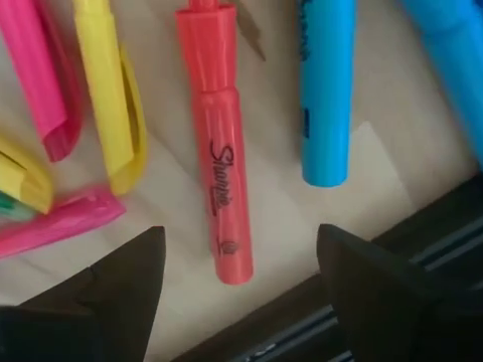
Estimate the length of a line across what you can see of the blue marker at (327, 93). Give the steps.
Actual span ≈ 1.8 cm
Endpoints: (300, 93), (352, 93)
Apparent span = 352 - 300 = 52 px
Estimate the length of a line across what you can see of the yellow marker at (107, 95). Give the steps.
Actual span ≈ 1.6 cm
Endpoints: (91, 99), (138, 89)
Apparent span = √((138 - 91)² + (99 - 89)²) = 48 px
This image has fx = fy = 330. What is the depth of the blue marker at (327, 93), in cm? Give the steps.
Distance = focal length × actual span / apparent span = 330 × 1.8 / 52 = 11.4 cm
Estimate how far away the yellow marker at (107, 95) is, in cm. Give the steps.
Distance = focal length × actual span / apparent span = 330 × 1.6 / 48 = 11.0 cm
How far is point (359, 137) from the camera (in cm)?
14.0
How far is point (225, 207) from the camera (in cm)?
13.0
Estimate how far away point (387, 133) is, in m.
0.141
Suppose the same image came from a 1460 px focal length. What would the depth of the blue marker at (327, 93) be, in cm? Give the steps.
Distance = focal length × actual span / apparent span = 1460 × 1.8 / 52 = 50.5 cm
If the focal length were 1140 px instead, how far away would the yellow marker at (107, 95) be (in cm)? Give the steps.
Distance = focal length × actual span / apparent span = 1140 × 1.6 / 48 = 38.0 cm
